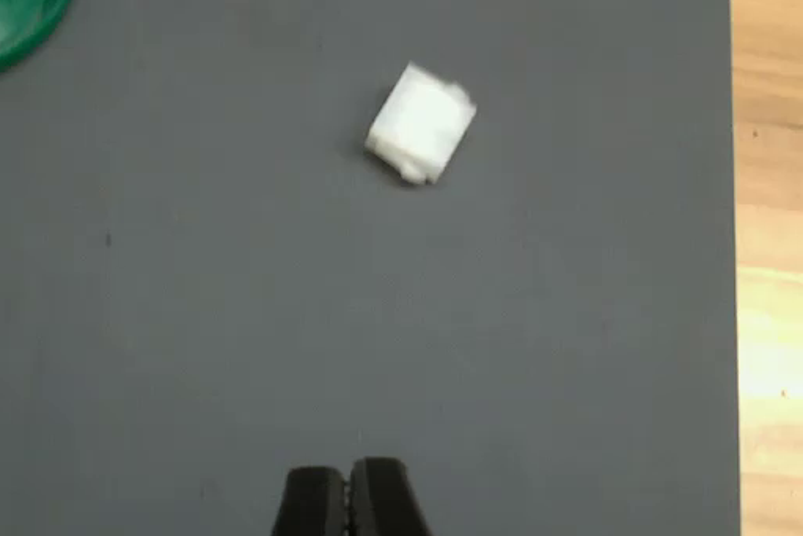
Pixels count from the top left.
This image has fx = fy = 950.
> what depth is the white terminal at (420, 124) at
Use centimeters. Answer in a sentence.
The camera is separated from the white terminal at (420, 124) by 27.6 cm.
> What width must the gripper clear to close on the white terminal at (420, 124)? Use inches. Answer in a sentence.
The estimated width of the white terminal at (420, 124) is 1.0 in.
